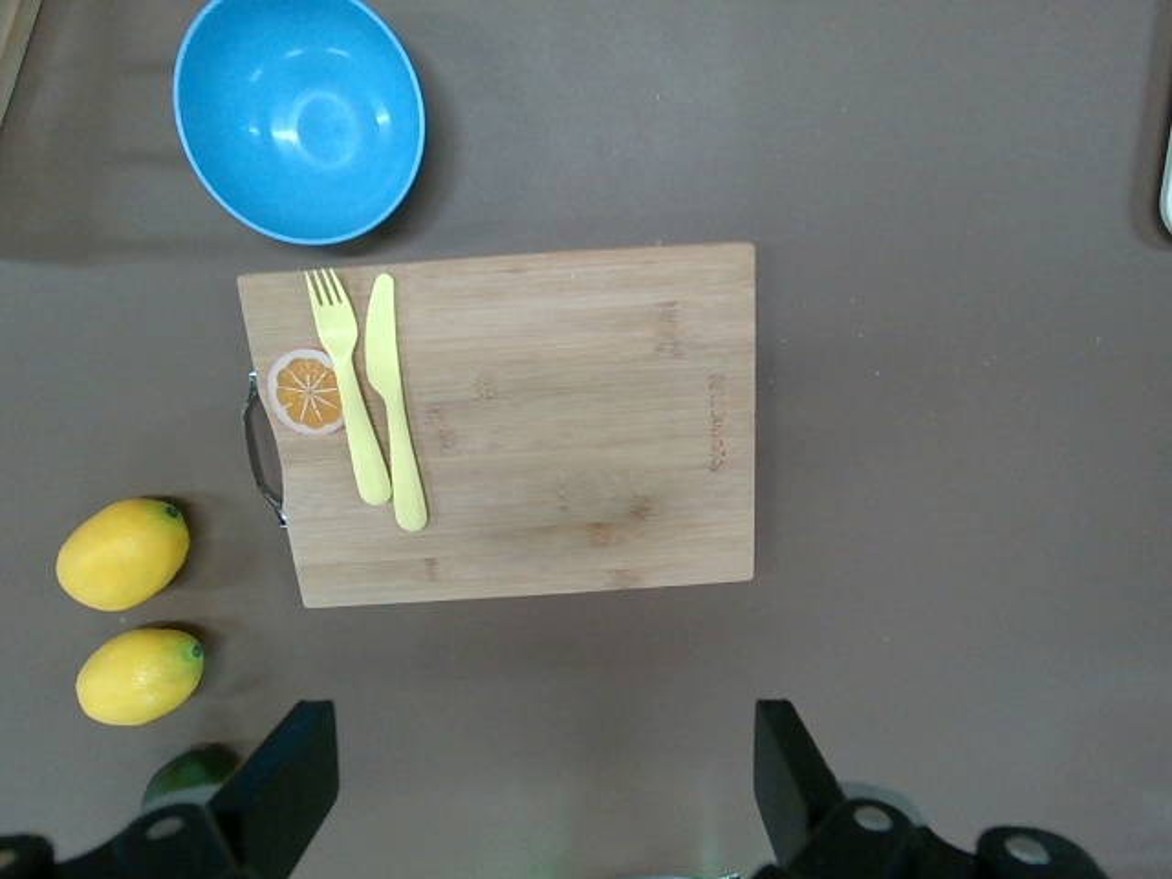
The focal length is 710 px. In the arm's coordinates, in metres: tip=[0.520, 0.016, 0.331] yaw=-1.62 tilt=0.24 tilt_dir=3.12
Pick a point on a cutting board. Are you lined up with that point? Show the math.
Cutting board: pixel (579, 379)
Spot straight below the gripper: (570, 384)
Error right in the image ≈ 0.006 m
Error up in the image ≈ 0.003 m
Image right, in the arm's axes = (cos(yaw), sin(yaw)) = (cos(-1.62), sin(-1.62)) = (-0.049, -0.999)
Image up, in the arm's axes = (-sin(yaw), cos(yaw)) = (0.999, -0.049)
Move = error right · image right + error up · image up = 0.006 · (-0.049, -0.999) + 0.003 · (0.999, -0.049) = (0.003, -0.006) m
New position = tip + move = (0.520, 0.016) + (0.003, -0.006) = (0.523, 0.010) m
Length of the move = √(0.003² + (-0.006)²) = 0.007 m
Lined up (within 0.02 m)? 0.007 < 0.02, so yes
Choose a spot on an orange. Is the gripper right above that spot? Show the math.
Orange: pixel (303, 383)
Spot straight below the gripper: (570, 384)
Error right in the image ≈ -0.174 m
Error up in the image ≈ 0.006 m
Image right, in the arm's axes = (cos(yaw), sin(yaw)) = (cos(-1.62), sin(-1.62)) = (-0.049, -0.999)
Image up, in the arm's axes = (-sin(yaw), cos(yaw)) = (0.999, -0.049)
Move = error right · image right + error up · image up = -0.174 · (-0.049, -0.999) + 0.006 · (0.999, -0.049) = (0.015, 0.174) m
New position = tip + move = (0.520, 0.016) + (0.015, 0.174) = (0.535, 0.190) m
Length of the move = √(0.015² + 0.174²) = 0.175 m
Lined up (within 0.02 m)? 0.175 ≥ 0.02, so no
